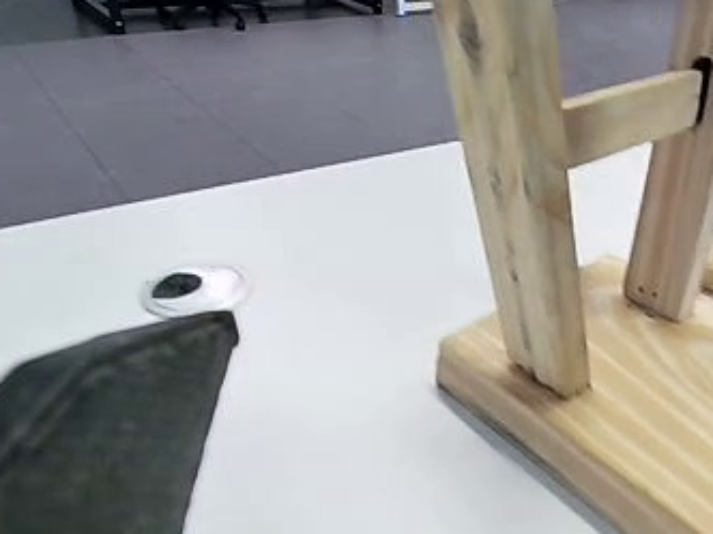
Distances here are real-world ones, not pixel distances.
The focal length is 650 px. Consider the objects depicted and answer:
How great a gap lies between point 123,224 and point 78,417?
0.362m

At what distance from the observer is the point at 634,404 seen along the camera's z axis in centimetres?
23.0

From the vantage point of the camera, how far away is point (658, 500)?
0.192 m

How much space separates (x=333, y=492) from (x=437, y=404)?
0.060 m

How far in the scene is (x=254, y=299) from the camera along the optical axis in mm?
338

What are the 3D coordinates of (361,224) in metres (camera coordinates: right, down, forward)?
(0.004, -0.026, 0.402)

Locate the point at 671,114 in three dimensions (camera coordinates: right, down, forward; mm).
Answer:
(112, -55, 222)

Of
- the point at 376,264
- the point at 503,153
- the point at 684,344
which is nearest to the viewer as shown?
the point at 503,153

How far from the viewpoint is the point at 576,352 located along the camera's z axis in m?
0.225

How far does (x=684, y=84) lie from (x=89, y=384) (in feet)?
0.732

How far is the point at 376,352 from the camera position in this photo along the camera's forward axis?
0.979ft

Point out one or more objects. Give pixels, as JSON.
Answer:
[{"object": "stool", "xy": [488, 48]}]

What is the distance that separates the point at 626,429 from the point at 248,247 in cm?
23.6

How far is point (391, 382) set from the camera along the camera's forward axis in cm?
28.0

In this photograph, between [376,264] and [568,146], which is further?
[376,264]

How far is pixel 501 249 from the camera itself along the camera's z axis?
0.219 m

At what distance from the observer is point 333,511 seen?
225 millimetres

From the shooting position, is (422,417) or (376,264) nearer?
(422,417)
